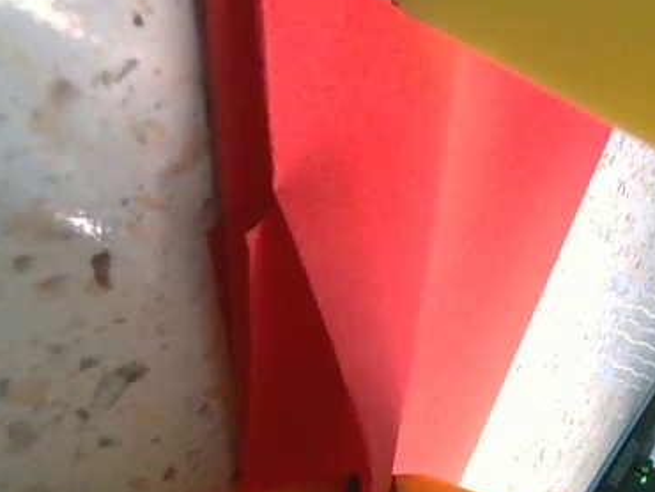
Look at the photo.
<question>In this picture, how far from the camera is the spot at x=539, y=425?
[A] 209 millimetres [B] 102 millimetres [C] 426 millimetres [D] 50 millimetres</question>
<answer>[A] 209 millimetres</answer>
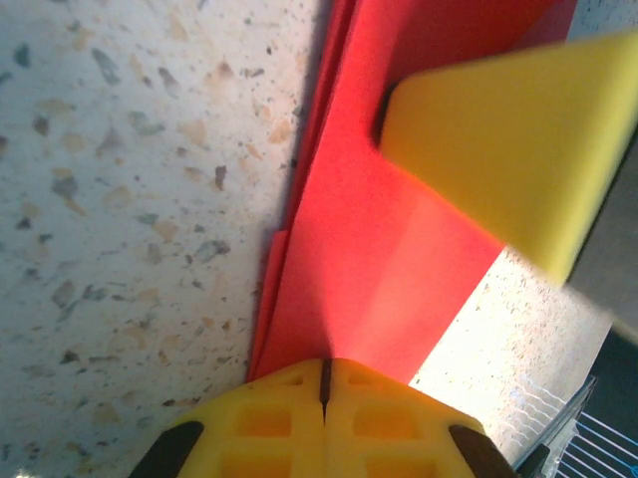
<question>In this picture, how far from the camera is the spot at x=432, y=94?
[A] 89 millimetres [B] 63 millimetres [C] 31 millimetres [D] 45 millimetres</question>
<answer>[B] 63 millimetres</answer>
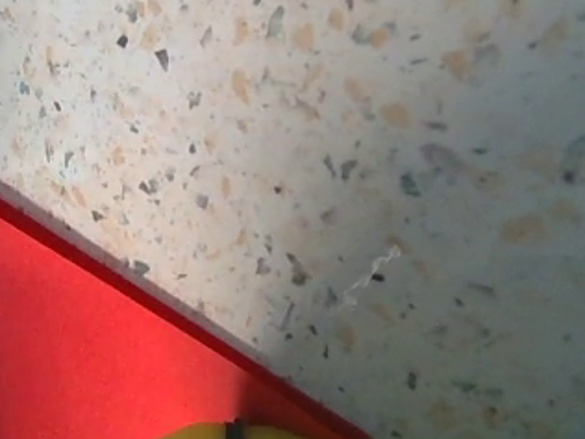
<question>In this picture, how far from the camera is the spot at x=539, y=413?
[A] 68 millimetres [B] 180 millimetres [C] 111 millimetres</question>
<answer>[A] 68 millimetres</answer>
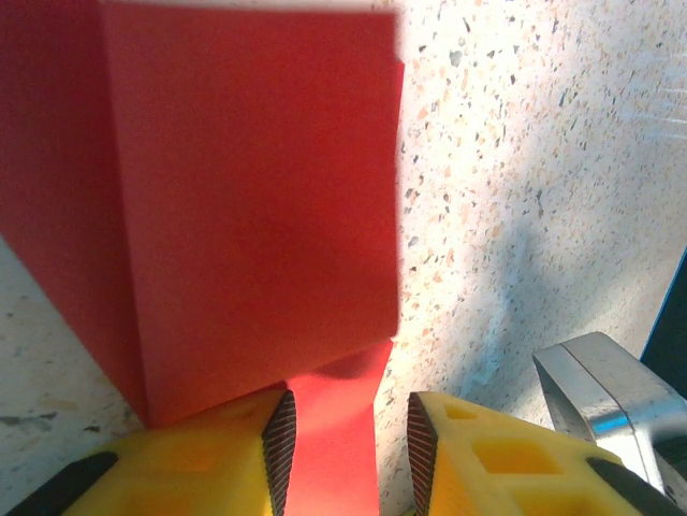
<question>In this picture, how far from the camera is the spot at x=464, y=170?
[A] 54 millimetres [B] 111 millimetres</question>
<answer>[B] 111 millimetres</answer>
